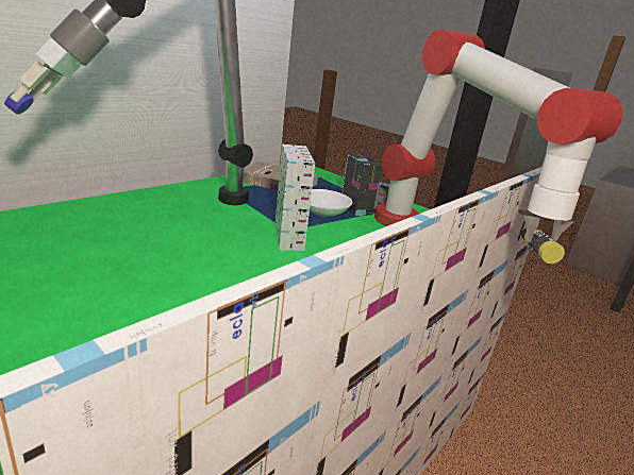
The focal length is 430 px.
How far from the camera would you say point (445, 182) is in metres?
2.497

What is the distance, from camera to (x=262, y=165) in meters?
1.497

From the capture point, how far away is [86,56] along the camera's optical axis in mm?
794

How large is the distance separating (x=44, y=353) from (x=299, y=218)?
1.761ft

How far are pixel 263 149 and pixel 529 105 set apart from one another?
1109 mm

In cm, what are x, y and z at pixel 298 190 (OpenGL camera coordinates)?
(-4.1, 10.3, -94.6)

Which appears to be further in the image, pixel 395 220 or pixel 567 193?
pixel 395 220

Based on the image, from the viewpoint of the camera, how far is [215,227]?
107.1 centimetres

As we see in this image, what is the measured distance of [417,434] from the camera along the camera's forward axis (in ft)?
3.427

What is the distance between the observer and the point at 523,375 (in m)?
1.688

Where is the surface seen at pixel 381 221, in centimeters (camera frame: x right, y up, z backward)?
(18.1, 4.5, -121.9)

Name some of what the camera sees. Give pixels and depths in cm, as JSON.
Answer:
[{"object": "box", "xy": [361, 183], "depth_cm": 121.7}, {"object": "bowl", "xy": [329, 202], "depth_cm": 130.2}, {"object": "cylinder", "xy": [19, 104], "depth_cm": 77.6}]

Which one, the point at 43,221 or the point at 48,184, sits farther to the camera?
the point at 48,184

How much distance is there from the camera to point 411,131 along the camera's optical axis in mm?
1112

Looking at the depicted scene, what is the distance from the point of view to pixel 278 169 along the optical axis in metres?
1.474

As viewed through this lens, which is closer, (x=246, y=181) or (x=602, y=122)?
(x=602, y=122)

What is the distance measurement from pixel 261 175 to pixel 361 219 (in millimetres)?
368

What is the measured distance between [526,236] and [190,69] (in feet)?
3.646
